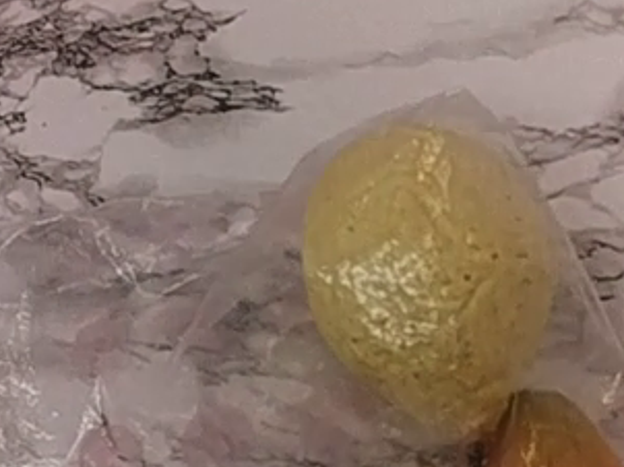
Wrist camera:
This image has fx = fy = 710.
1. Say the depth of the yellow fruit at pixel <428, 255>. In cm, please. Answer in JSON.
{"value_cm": 17.0}
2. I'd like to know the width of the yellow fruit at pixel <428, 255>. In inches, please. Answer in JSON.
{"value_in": 2.9}
